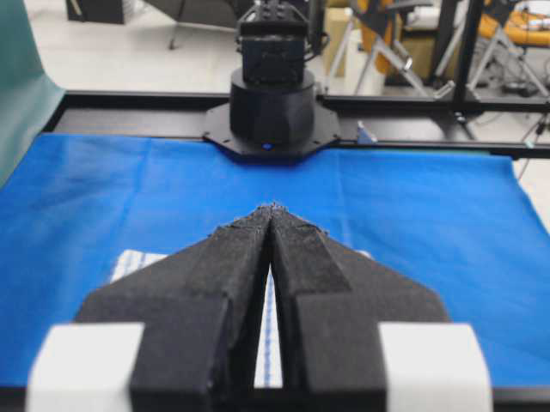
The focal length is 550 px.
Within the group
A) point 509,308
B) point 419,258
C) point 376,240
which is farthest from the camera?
point 376,240

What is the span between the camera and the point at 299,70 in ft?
2.526

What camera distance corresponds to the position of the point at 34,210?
2.178 ft

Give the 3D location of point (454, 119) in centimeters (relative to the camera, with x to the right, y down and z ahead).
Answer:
(32.3, -14.2, 93.3)

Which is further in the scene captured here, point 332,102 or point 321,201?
point 332,102

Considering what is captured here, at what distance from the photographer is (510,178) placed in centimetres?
75.9

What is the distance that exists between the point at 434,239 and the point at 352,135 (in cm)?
75.9

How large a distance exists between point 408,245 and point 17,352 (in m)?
0.091

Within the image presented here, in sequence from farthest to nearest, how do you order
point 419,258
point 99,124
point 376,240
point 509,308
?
point 99,124, point 376,240, point 419,258, point 509,308

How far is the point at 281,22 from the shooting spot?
73.6cm

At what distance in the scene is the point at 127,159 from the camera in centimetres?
78.4

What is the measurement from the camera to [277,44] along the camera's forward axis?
2.439 feet

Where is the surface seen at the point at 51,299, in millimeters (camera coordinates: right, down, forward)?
(-39, 18, 99)

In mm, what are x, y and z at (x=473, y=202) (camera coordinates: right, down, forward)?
(269, 1, 708)

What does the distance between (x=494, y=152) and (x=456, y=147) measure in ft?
0.186

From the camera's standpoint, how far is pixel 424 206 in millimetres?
698

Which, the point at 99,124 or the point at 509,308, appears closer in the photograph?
the point at 509,308

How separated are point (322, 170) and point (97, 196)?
1.004ft

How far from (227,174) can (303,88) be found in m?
0.164

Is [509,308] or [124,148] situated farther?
[124,148]

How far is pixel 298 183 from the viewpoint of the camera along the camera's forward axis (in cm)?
73.7

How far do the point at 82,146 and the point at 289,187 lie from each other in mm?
325

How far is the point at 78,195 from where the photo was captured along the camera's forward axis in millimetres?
699
